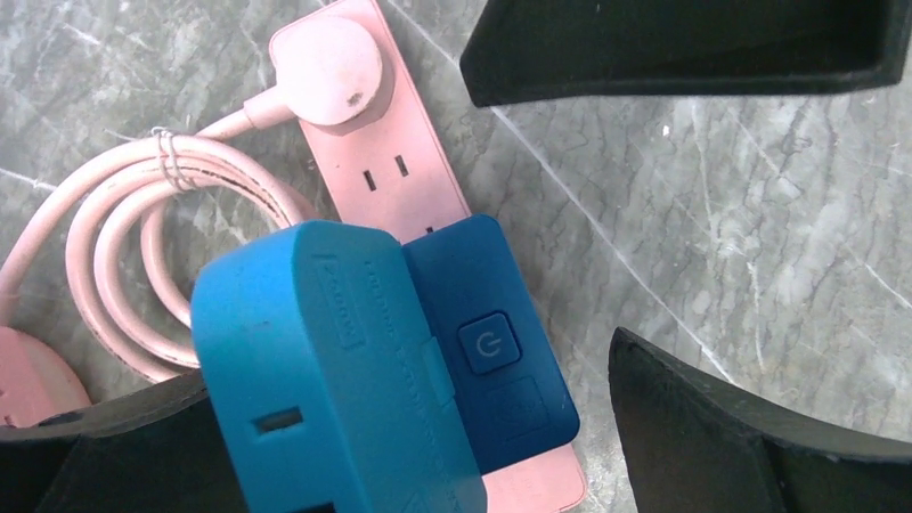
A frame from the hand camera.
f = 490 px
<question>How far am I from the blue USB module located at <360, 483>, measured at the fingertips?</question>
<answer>roughly 3.3 in</answer>
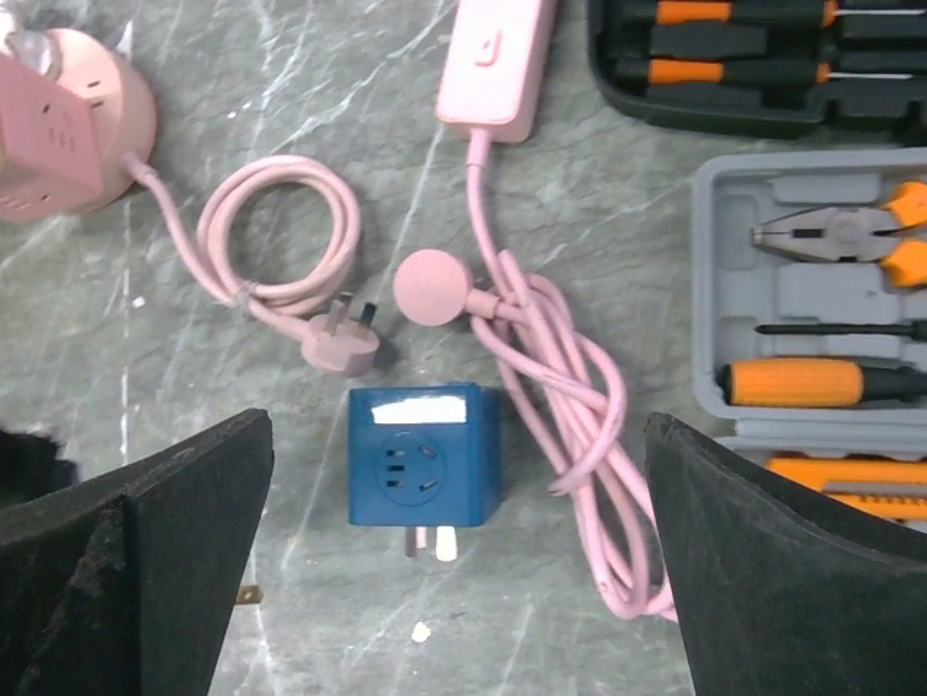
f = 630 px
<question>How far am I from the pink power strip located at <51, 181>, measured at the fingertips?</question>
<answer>roughly 11.2 in</answer>
